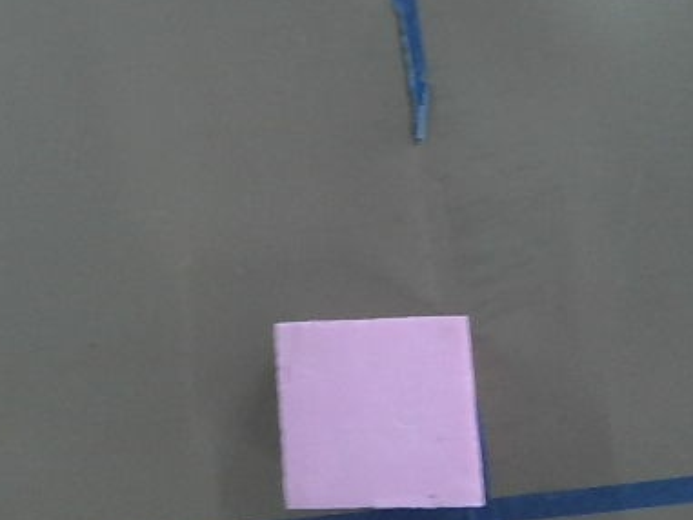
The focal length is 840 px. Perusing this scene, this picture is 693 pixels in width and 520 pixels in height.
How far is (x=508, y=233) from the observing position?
32.8cm

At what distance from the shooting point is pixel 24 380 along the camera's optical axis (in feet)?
1.077

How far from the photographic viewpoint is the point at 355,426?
0.266m

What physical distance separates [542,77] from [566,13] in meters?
0.027

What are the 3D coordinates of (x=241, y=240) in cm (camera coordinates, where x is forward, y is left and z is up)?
(33.1, 4.2, 0.8)

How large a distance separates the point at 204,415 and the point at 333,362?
0.081m

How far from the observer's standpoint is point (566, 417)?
32.1 centimetres

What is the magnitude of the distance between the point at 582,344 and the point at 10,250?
22.7cm

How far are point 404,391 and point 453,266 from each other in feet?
0.251

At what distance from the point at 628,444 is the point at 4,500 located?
0.785 feet

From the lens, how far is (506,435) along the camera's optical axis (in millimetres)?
321

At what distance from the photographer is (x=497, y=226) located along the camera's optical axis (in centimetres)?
32.8

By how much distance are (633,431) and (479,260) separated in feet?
0.281

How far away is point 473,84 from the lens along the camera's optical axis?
333mm

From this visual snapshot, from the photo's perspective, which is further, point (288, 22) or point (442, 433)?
point (288, 22)

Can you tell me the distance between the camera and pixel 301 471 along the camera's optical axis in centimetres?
26.6

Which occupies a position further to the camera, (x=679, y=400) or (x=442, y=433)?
(x=679, y=400)

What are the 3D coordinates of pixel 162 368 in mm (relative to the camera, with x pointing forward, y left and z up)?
(327, 72, -42)

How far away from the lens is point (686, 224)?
326mm

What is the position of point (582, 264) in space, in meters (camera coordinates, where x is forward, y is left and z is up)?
(0.326, -0.090, -0.002)

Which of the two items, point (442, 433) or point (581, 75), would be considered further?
point (581, 75)
